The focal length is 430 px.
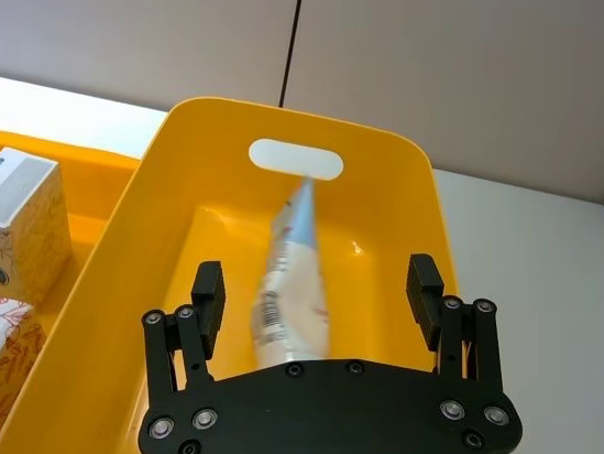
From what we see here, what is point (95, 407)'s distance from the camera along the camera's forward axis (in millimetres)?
235

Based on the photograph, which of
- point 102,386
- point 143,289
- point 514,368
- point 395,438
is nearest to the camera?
point 395,438

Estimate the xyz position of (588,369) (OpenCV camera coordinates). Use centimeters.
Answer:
(22.7, 11.3, 34.1)

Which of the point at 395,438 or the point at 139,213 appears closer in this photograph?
the point at 395,438

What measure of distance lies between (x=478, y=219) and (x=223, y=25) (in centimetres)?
31.3

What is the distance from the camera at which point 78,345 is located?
0.210 m

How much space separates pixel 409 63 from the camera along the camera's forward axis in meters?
0.404

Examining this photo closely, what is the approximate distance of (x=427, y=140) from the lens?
1.520 feet

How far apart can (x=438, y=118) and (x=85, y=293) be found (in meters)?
0.367

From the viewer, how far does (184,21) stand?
0.405 metres

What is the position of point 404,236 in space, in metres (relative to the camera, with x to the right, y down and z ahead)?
(0.080, 0.007, 0.340)

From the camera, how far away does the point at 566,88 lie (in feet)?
1.293

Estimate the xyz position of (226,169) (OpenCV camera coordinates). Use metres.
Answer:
(-0.064, -0.049, 0.364)

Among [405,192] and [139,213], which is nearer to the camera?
[139,213]

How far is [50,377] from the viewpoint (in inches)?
7.41

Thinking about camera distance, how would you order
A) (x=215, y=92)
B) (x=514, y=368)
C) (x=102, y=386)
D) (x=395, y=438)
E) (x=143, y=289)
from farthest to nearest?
(x=215, y=92)
(x=514, y=368)
(x=143, y=289)
(x=102, y=386)
(x=395, y=438)

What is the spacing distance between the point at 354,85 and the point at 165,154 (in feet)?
0.709

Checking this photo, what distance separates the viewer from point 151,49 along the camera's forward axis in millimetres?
431

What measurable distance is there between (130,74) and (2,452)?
393mm

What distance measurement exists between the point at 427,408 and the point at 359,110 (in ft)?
1.262

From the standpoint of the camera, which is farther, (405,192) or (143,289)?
(405,192)

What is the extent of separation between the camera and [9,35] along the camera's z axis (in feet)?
1.449

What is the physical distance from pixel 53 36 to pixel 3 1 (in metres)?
0.048
